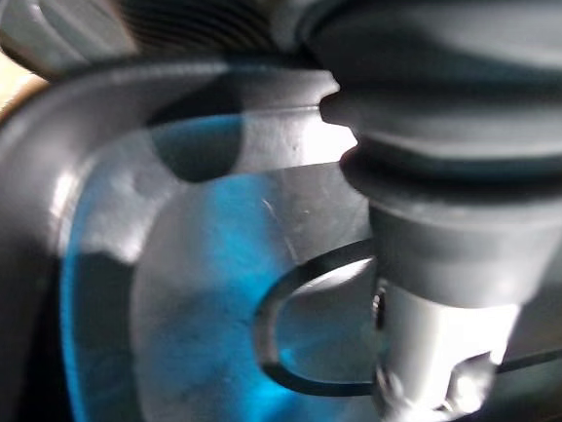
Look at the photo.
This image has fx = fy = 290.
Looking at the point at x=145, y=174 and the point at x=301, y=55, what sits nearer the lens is the point at x=301, y=55.
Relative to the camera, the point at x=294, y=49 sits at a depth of 63 millimetres.
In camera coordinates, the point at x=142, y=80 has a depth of 77 millimetres.
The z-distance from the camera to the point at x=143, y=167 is 122 millimetres.
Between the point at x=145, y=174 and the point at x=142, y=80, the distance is 55 millimetres.
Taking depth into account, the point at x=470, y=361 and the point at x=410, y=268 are 45 millimetres apart.
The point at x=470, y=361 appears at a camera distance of 88 millimetres.
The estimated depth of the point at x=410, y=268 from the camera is 71 millimetres.
